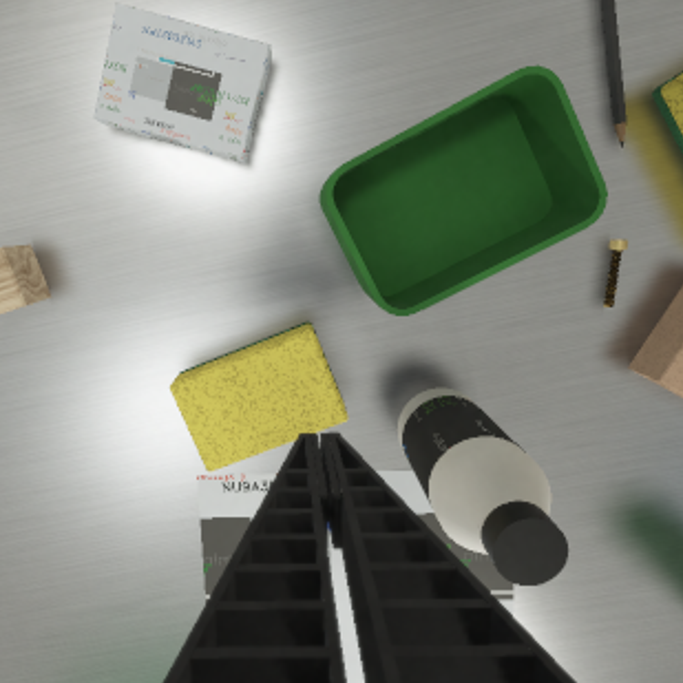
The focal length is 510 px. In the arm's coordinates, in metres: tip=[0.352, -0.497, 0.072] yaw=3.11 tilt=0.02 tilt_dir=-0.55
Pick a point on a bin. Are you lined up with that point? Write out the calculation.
Bin: at (465, 193)
Going straight down, the gripper lands at: (304, 341)
Error right in the picture ≈ 0.096 m
Error up in the picture ≈ 0.083 m
Picture right, in the arm's axes = (cos(yaw), sin(yaw)) = (cos(3.11), sin(3.11)) = (-1.000, 0.032)
Picture up, in the arm's axes = (-sin(yaw), cos(yaw)) = (-0.032, -1.000)
Move = error right × picture right + error up × picture up = 0.096 × (-1.000, 0.032) + 0.083 × (-0.032, -1.000) = (-0.099, -0.080) m
New position = tip + move = (0.352, -0.497) + (-0.099, -0.080) = (0.253, -0.577) m
Distance to move = √((-0.099)² + (-0.080)²) = 0.127 m
Lined up (within 0.02 m)? 0.127 ≥ 0.02, so no
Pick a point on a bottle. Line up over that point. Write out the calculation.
Bottle: at (482, 487)
Going straight down, the gripper lands at: (304, 341)
Error right in the picture ≈ 0.076 m
Error up in the picture ≈ -0.050 m
Picture right, in the arm's axes = (cos(yaw), sin(yaw)) = (cos(3.11), sin(3.11)) = (-1.000, 0.032)
Picture up, in the arm's axes = (-sin(yaw), cos(yaw)) = (-0.032, -1.000)
Move = error right × picture right + error up × picture up = 0.076 × (-1.000, 0.032) + (-0.050) × (-0.032, -1.000) = (-0.074, 0.052) m
New position = tip + move = (0.352, -0.497) + (-0.074, 0.052) = (0.278, -0.445) m
Distance to move = √((-0.074)² + 0.052²) = 0.090 m
Lined up to begin with (within 0.02 m)? 0.090 ≥ 0.02, so no
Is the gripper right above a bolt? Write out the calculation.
Bolt: at (613, 270)
Going straight down, the gripper lands at: (304, 341)
Error right in the picture ≈ 0.184 m
Error up in the picture ≈ 0.036 m
Picture right, in the arm's axes = (cos(yaw), sin(yaw)) = (cos(3.11), sin(3.11)) = (-1.000, 0.032)
Picture up, in the arm's axes = (-sin(yaw), cos(yaw)) = (-0.032, -1.000)
Move = error right × picture right + error up × picture up = 0.184 × (-1.000, 0.032) + 0.036 × (-0.032, -1.000) = (-0.185, -0.030) m
New position = tip + move = (0.352, -0.497) + (-0.185, -0.030) = (0.167, -0.527) m
Distance to move = √((-0.185)² + (-0.030)²) = 0.187 m
Lined up (within 0.02 m)? 0.187 ≥ 0.02, so no
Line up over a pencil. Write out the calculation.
Pencil: at (608, 5)
Going straight down, the gripper lands at: (304, 341)
Error right in the picture ≈ 0.169 m
Error up in the picture ≈ 0.182 m
Picture right, in the arm's axes = (cos(yaw), sin(yaw)) = (cos(3.11), sin(3.11)) = (-1.000, 0.032)
Picture up, in the arm's axes = (-sin(yaw), cos(yaw)) = (-0.032, -1.000)
Move = error right × picture right + error up × picture up = 0.169 × (-1.000, 0.032) + 0.182 × (-0.032, -1.000) = (-0.175, -0.177) m
New position = tip + move = (0.352, -0.497) + (-0.175, -0.177) = (0.177, -0.674) m
Distance to move = √((-0.175)² + (-0.177)²) = 0.249 m
Lined up to begin with (within 0.02 m)? 0.249 ≥ 0.02, so no
